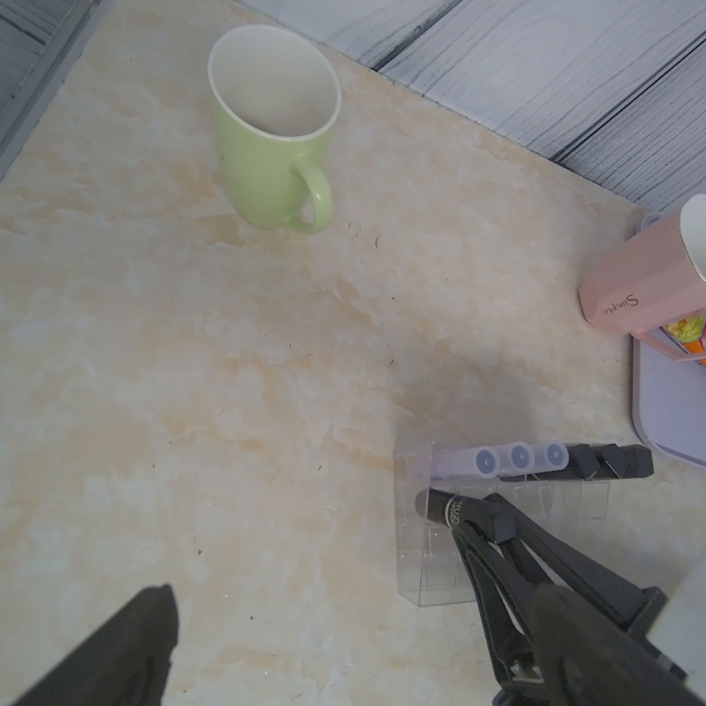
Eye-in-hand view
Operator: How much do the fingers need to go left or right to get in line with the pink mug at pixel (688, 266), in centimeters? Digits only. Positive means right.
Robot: +25.6
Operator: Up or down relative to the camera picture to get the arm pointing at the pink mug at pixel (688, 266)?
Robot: up
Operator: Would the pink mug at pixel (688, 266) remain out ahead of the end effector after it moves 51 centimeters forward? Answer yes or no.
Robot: No
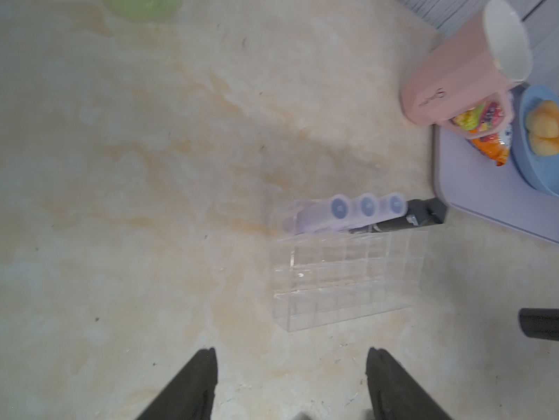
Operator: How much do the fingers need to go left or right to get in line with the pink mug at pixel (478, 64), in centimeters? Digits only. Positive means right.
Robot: +19.0
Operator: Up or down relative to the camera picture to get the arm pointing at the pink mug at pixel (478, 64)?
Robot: up
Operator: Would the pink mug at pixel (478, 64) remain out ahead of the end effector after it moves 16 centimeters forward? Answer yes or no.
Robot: Yes
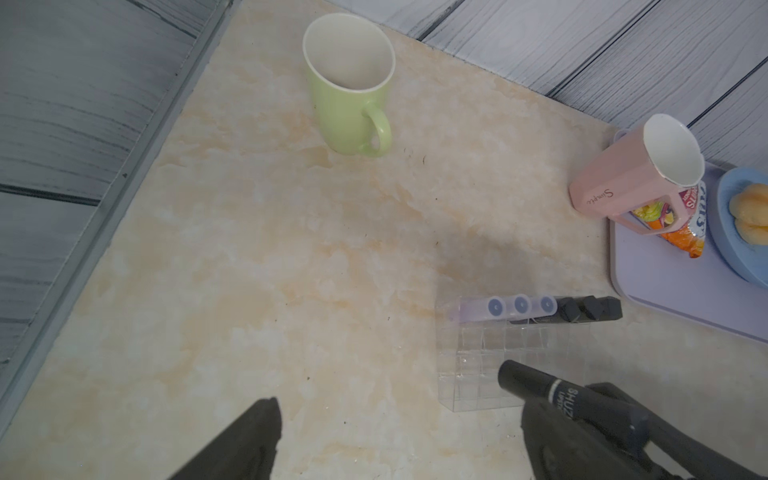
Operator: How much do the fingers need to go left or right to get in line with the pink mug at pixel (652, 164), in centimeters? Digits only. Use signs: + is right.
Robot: +26.3
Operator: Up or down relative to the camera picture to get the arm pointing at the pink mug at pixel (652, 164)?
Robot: up
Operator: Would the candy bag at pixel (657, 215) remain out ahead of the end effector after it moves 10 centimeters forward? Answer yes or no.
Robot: Yes
